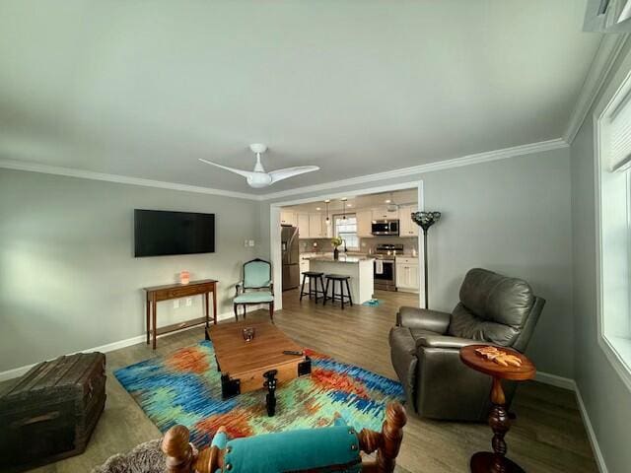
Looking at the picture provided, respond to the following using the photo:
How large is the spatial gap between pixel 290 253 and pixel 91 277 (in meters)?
4.60

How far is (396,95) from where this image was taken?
1666mm

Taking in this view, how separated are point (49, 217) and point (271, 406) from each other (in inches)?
136

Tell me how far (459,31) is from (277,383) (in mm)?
2586

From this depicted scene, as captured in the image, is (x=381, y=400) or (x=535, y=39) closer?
(x=535, y=39)

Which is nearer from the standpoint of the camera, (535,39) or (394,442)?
(394,442)

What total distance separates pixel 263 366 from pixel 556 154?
3427mm

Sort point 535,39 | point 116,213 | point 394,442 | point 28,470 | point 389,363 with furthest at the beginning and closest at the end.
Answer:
point 116,213, point 389,363, point 28,470, point 535,39, point 394,442

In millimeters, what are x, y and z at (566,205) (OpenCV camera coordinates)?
(2441, -302, 2480)

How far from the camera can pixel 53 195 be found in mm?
3137

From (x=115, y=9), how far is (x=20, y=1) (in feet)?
1.11

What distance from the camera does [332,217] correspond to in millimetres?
8836

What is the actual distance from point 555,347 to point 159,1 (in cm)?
394

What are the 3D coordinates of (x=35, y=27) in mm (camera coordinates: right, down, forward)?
(-1223, -913, 1111)

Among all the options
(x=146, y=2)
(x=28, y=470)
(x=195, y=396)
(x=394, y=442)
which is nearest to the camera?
(x=394, y=442)

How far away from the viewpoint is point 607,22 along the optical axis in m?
0.86

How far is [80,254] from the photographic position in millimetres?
3311

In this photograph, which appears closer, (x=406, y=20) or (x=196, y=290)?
(x=406, y=20)

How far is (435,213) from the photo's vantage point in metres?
3.10

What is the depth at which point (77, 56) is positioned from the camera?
4.22ft

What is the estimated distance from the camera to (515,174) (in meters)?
2.74

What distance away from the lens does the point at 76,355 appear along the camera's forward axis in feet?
7.49

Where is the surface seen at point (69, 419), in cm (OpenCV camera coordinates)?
(-174, 130, 181)
